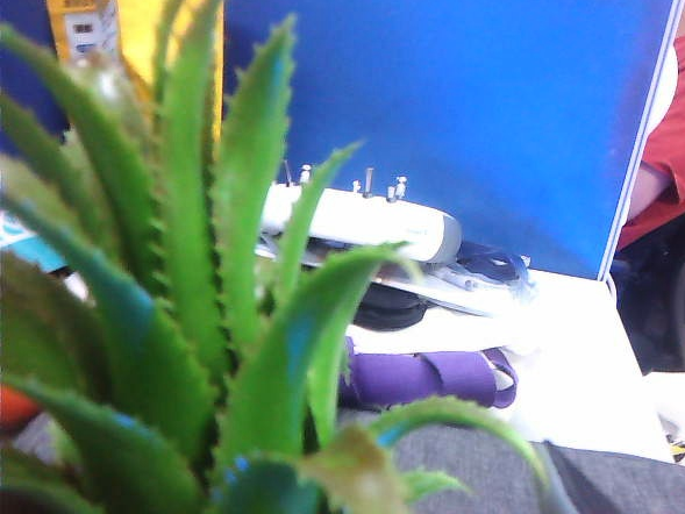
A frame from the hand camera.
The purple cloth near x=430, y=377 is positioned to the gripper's right.
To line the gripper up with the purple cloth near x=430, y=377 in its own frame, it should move 38 millimetres right and 156 millimetres down.
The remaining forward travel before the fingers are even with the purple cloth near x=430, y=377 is 180 millimetres.
